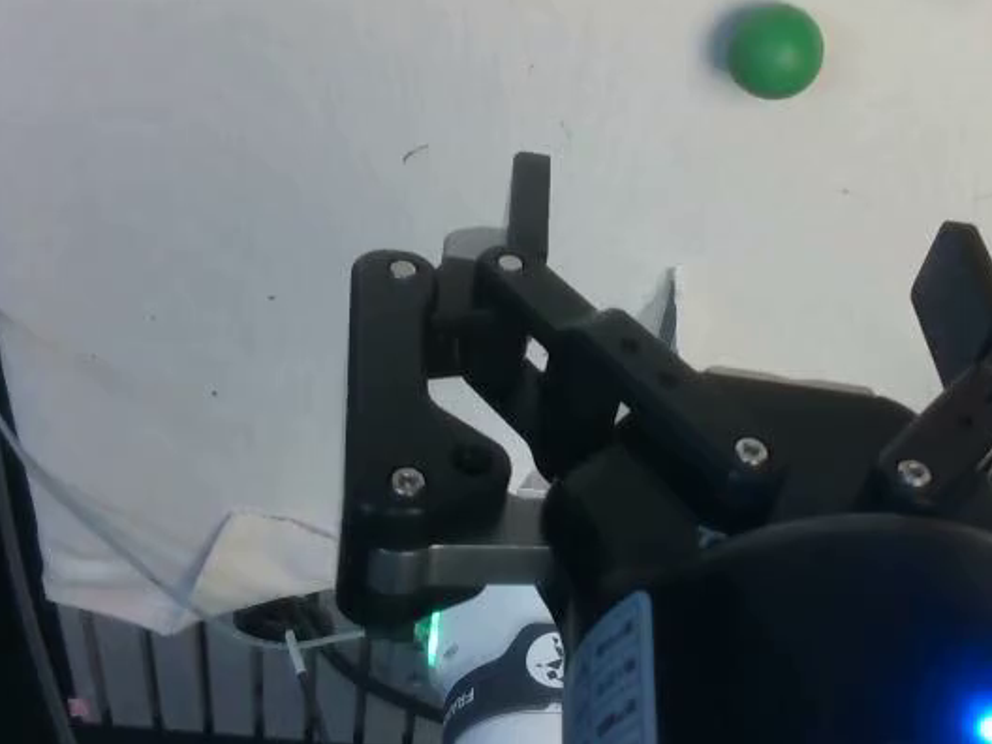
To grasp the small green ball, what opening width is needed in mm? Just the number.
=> 40
